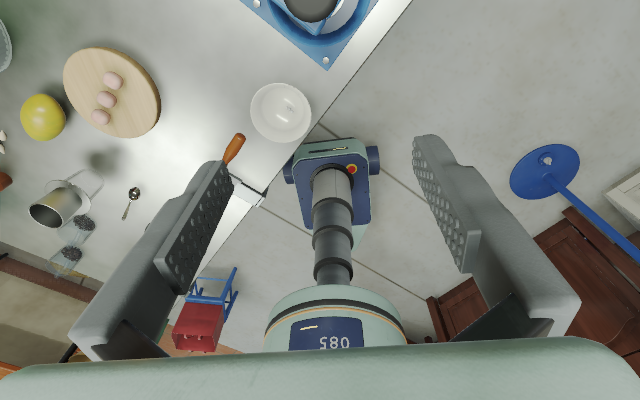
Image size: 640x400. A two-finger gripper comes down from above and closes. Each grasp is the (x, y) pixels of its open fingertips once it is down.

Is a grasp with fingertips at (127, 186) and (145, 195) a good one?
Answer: Yes

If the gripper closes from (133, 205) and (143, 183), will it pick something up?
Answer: No

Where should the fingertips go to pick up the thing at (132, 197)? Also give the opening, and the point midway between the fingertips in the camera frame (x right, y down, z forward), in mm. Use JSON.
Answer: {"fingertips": [[121, 183], [149, 201]], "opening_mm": 76, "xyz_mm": [-468, -18, 773]}

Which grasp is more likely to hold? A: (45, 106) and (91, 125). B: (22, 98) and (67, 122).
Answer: B

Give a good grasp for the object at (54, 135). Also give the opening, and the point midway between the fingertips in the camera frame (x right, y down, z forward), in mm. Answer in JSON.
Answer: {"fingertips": [[25, 96], [61, 136]], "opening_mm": 90, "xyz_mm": [-573, -171, 632]}

